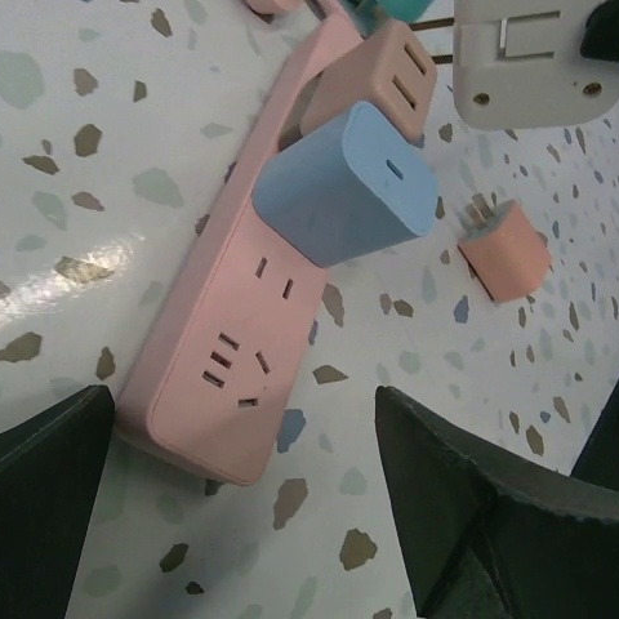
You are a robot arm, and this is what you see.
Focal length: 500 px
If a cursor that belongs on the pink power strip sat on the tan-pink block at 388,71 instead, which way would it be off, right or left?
right
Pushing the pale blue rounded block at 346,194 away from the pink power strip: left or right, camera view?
right
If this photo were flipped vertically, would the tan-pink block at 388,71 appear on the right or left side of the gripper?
right
